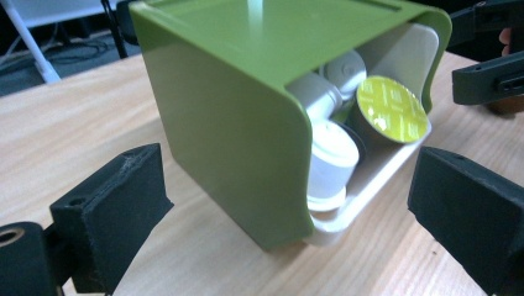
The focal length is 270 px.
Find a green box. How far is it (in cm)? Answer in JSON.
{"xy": [228, 48], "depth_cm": 11.6}
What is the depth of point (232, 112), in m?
0.123
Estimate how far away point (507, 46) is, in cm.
20.1
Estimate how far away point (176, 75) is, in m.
0.148
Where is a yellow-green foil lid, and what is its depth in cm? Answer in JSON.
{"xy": [389, 106], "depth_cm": 17.5}
